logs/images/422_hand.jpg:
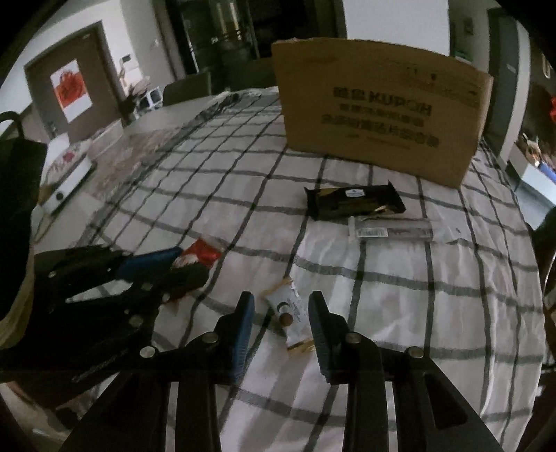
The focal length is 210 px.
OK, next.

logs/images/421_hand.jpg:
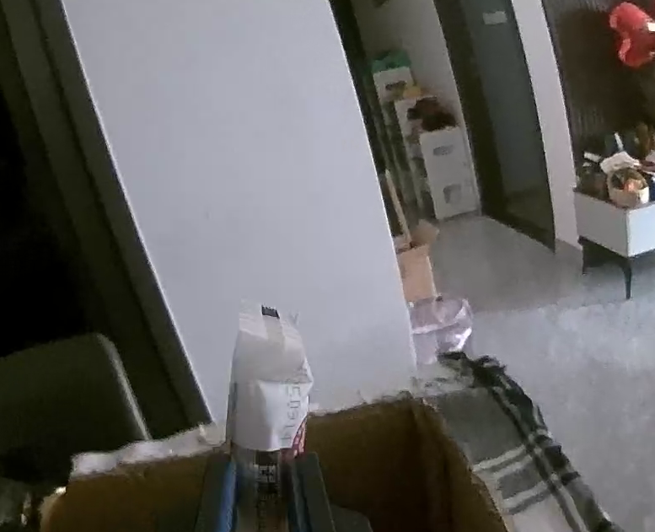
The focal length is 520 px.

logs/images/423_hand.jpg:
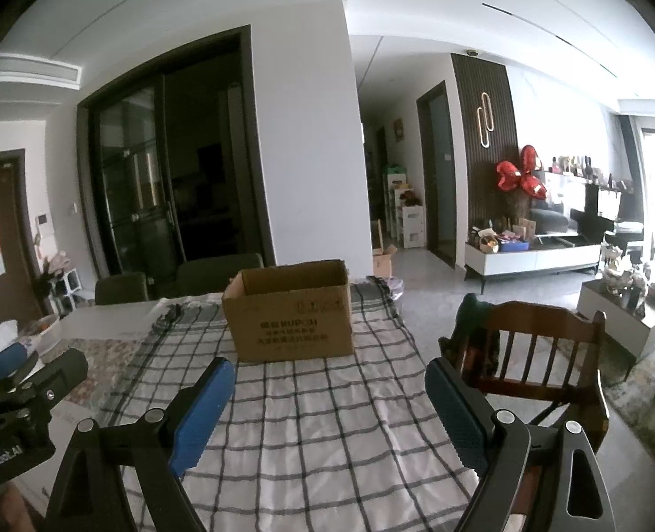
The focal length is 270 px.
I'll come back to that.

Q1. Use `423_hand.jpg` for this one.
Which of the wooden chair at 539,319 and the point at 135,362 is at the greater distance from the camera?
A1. point at 135,362

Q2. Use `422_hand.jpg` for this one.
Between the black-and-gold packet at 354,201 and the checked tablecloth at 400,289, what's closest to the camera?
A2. checked tablecloth

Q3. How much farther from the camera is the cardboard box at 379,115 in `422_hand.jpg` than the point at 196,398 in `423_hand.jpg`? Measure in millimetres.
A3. 94

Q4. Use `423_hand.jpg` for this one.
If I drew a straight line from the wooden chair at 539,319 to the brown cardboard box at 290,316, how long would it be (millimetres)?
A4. 506

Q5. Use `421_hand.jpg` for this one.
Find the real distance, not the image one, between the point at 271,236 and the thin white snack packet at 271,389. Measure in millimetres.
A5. 1159

